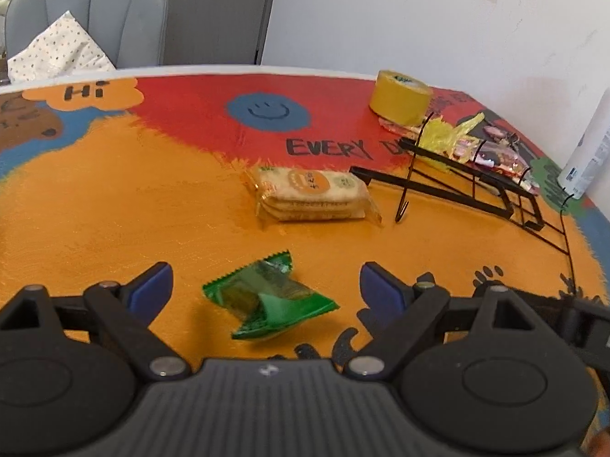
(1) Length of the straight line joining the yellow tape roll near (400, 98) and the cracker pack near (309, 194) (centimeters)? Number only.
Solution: 24.1
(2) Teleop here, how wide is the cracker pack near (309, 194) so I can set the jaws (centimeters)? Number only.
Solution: 4.0
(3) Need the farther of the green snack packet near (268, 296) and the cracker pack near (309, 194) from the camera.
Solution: cracker pack
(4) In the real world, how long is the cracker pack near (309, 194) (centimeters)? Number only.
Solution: 8.8
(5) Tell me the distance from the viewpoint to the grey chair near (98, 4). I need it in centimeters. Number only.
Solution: 75.5
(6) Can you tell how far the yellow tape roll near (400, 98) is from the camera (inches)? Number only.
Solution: 15.6
